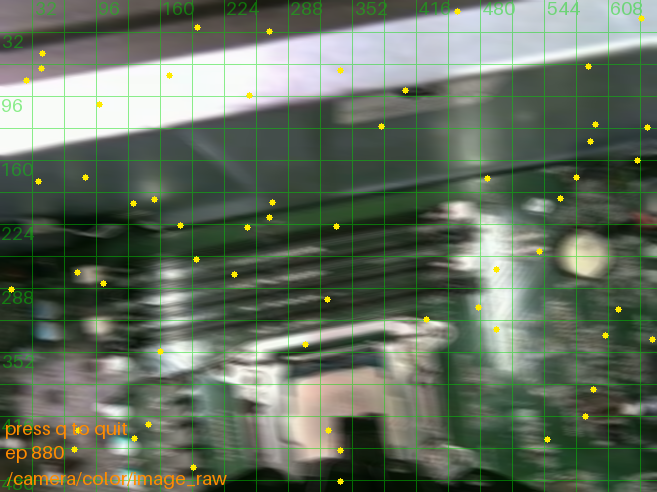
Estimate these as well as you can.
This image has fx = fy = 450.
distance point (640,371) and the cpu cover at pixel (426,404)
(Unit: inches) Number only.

3.8

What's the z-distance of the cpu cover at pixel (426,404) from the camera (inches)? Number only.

7.3

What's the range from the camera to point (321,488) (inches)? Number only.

3.8

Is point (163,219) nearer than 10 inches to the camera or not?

Yes

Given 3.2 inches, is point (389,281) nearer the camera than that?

No

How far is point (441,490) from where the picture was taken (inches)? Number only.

3.9

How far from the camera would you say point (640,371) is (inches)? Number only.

7.5

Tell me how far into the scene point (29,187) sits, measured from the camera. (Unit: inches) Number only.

4.3

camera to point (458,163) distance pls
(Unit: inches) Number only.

6.5

